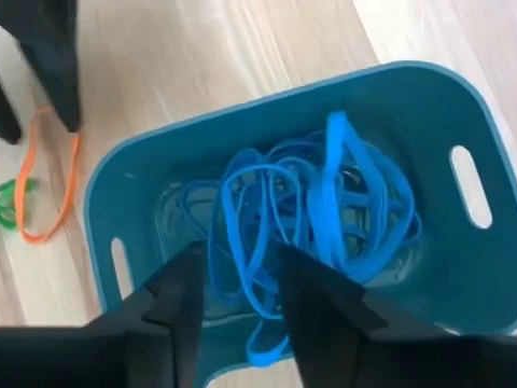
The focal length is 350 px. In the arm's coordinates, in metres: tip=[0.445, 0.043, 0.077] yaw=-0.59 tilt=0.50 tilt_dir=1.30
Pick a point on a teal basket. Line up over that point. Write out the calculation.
Teal basket: pixel (417, 111)
Going straight down, the gripper lands at: (252, 248)
Offset right in the picture ≈ 0.070 m
Offset up in the picture ≈ 0.058 m
Picture right, in the arm's axes = (cos(yaw), sin(yaw)) = (cos(-0.59), sin(-0.59)) = (0.831, -0.556)
Picture up, in the arm's axes = (-sin(yaw), cos(yaw)) = (0.556, 0.831)
Move = offset right · picture right + offset up · picture up = 0.070 · (0.831, -0.556) + 0.058 · (0.556, 0.831) = (0.090, 0.009) m
Goal = tip + move = (0.445, 0.043) + (0.090, 0.009) = (0.535, 0.052) m
Length of the move = √(0.090² + 0.009²) = 0.090 m
Lined up before moving (within 0.02 m)? 0.090 ≥ 0.02, so no
